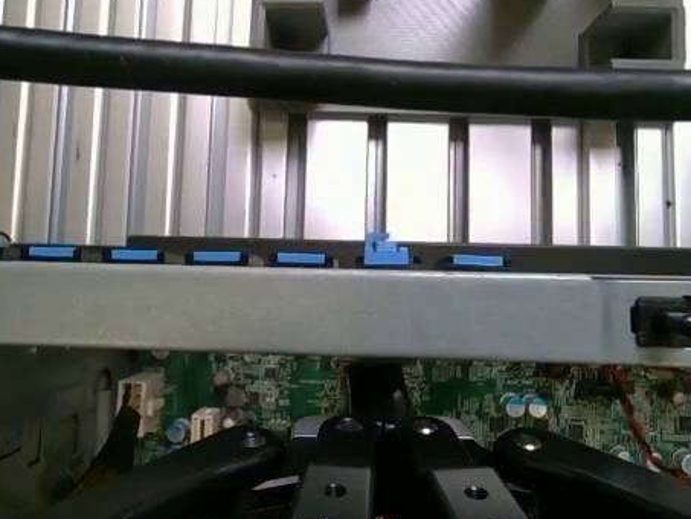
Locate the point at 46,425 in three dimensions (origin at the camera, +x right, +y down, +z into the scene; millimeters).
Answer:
(-106, 58, 211)

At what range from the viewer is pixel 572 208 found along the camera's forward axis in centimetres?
28.7

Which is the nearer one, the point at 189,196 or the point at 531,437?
the point at 531,437

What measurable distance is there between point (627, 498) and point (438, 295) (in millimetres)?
44

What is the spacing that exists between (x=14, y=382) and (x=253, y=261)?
107 mm

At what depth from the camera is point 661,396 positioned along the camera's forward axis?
262 millimetres

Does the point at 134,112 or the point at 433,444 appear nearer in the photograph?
the point at 433,444

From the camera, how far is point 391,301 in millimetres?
115

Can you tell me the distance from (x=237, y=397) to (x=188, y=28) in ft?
0.59

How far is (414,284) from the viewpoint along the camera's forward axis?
0.12 meters

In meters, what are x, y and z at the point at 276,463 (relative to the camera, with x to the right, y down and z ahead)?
(-0.012, 0.037, 0.110)

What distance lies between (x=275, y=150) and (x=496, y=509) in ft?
0.75

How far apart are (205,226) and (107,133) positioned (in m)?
0.07

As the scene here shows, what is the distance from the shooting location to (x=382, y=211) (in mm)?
288

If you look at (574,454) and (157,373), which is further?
(157,373)

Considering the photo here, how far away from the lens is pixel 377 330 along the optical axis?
0.12 metres

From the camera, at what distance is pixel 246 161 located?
290 mm

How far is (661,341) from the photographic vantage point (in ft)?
0.38

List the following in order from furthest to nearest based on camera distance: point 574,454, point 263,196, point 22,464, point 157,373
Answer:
point 263,196
point 157,373
point 22,464
point 574,454

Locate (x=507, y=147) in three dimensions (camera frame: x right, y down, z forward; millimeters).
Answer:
(78, -54, 289)

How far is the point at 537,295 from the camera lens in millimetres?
115

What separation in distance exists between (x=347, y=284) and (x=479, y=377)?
0.17 m

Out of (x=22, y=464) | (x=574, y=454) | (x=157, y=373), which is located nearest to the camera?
(x=574, y=454)
